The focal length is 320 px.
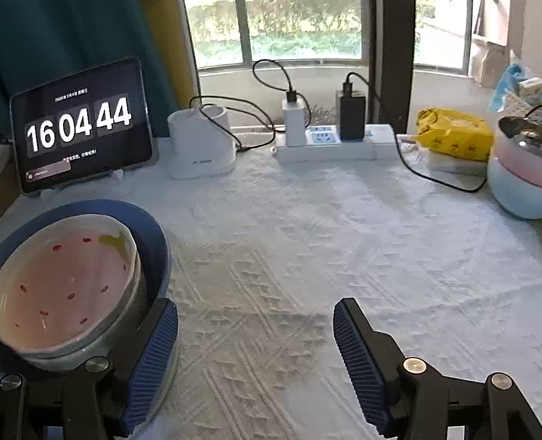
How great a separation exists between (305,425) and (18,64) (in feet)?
2.222

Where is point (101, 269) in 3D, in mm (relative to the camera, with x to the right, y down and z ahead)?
(-133, 39, 221)

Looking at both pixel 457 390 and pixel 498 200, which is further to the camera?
pixel 498 200

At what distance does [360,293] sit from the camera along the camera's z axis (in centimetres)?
27.3

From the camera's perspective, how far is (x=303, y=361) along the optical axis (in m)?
0.228

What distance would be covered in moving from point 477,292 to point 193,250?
0.295m

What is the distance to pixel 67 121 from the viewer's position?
41.0 centimetres

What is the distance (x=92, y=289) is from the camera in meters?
0.219

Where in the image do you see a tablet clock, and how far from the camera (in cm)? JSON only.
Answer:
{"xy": [82, 128], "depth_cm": 41.8}

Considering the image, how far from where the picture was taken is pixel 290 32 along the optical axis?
4.641 feet

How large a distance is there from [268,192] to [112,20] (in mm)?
354

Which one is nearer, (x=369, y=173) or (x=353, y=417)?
(x=353, y=417)

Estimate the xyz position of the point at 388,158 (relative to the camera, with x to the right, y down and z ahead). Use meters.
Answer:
(0.176, -0.092, 0.441)

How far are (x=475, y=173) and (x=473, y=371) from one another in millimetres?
304

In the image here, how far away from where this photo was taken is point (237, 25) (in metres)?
1.383

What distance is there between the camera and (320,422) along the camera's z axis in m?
0.188

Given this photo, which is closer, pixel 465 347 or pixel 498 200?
pixel 465 347

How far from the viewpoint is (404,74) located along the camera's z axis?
1.648 ft

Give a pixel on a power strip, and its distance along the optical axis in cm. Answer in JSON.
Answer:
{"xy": [332, 140], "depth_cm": 44.5}

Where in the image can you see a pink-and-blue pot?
(529, 172)
